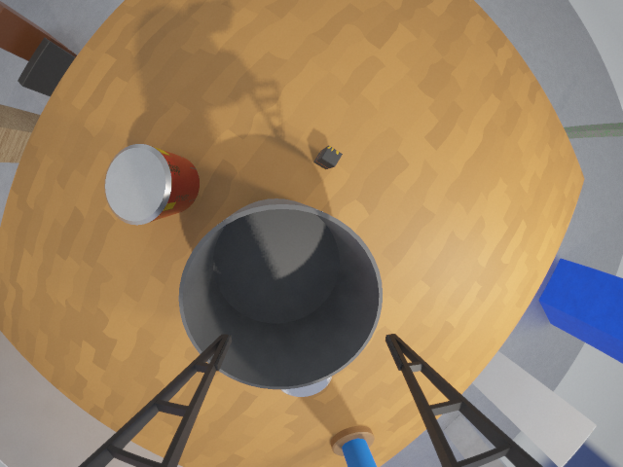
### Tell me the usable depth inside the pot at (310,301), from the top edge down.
5.1 inches

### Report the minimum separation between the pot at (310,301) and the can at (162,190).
1.8 inches

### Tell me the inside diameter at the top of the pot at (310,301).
6.7 inches

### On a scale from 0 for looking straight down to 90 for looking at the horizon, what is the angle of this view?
14 deg

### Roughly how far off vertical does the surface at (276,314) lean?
90 deg

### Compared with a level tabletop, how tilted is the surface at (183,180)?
90 deg

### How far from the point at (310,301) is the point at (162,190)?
9.4 inches

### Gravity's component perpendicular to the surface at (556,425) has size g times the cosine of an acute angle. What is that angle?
90 deg

